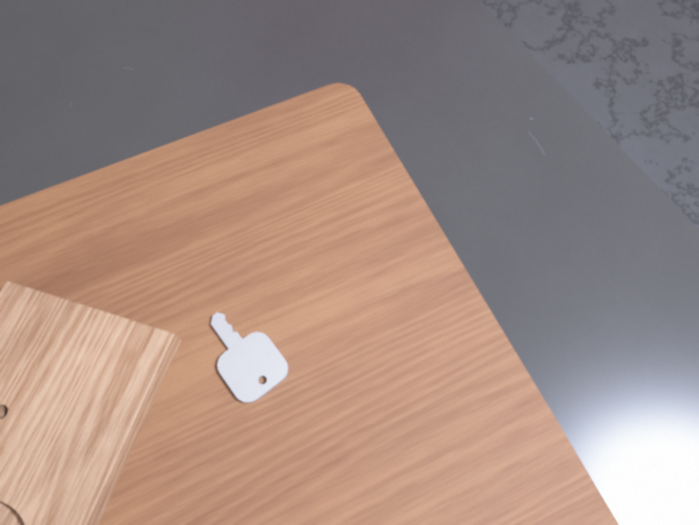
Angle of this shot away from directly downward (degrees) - 24 degrees
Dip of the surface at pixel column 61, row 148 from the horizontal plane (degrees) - 0 degrees
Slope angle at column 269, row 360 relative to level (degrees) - 0 degrees
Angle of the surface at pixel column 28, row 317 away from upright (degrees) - 90 degrees
